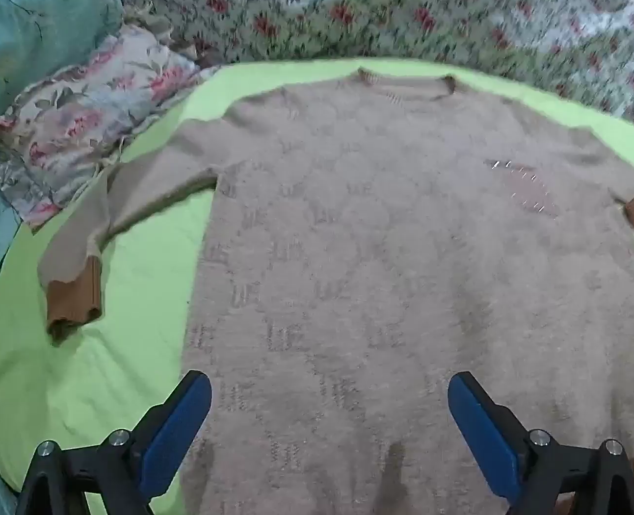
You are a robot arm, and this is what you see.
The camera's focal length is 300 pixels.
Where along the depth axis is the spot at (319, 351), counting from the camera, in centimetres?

Roughly 18.3 cm.

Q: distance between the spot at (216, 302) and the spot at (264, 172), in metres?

Close to 0.151 m.

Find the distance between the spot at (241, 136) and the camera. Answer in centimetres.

It's roughly 35.2 cm from the lens.

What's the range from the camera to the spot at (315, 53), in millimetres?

About 474 mm from the camera.

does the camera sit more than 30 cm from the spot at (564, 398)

No

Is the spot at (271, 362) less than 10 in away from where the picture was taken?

Yes

